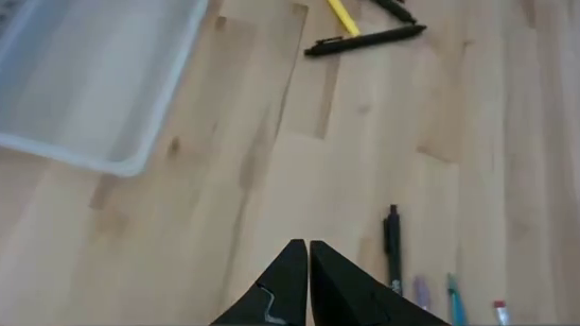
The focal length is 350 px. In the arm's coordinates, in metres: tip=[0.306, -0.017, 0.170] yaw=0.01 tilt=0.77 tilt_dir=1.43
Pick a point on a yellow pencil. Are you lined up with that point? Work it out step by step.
Yellow pencil: at (348, 21)
Spot straight below the gripper: (259, 306)
Gap right in the picture ≈ 0.087 m
Gap up in the picture ≈ 0.286 m
Picture right, in the arm's axes = (cos(yaw), sin(yaw)) = (cos(0.01), sin(0.01)) = (1.000, 0.010)
Picture up, in the arm's axes = (-sin(yaw), cos(yaw)) = (-0.010, 1.000)
Move = gap right × picture right + gap up × picture up = 0.087 × (1.000, 0.010) + 0.286 × (-0.010, 1.000) = (0.084, 0.287) m
New position = tip + move = (0.306, -0.017) + (0.084, 0.287) = (0.390, 0.270) m
Length of the move = √(0.084² + 0.287²) = 0.299 m
Lined up (within 0.02 m)? 0.299 ≥ 0.02, so no
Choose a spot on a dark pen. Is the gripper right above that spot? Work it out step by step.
Dark pen: at (392, 222)
Spot straight below the gripper: (259, 306)
Gap right in the picture ≈ 0.112 m
Gap up in the picture ≈ 0.069 m
Picture right, in the arm's axes = (cos(yaw), sin(yaw)) = (cos(0.01), sin(0.01)) = (1.000, 0.010)
Picture up, in the arm's axes = (-sin(yaw), cos(yaw)) = (-0.010, 1.000)
Move = gap right × picture right + gap up × picture up = 0.112 × (1.000, 0.010) + 0.069 × (-0.010, 1.000) = (0.111, 0.070) m
New position = tip + move = (0.306, -0.017) + (0.111, 0.070) = (0.417, 0.053) m
Length of the move = √(0.111² + 0.070²) = 0.131 m
Lined up (within 0.02 m)? 0.131 ≥ 0.02, so no
